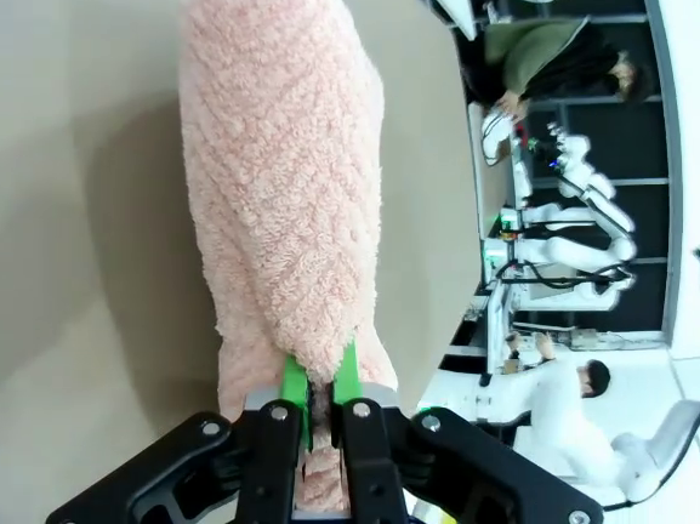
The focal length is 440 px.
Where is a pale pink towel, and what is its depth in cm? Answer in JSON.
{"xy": [282, 90], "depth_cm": 13.0}
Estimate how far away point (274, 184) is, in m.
0.134
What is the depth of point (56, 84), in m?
0.152
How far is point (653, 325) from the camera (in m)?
4.007
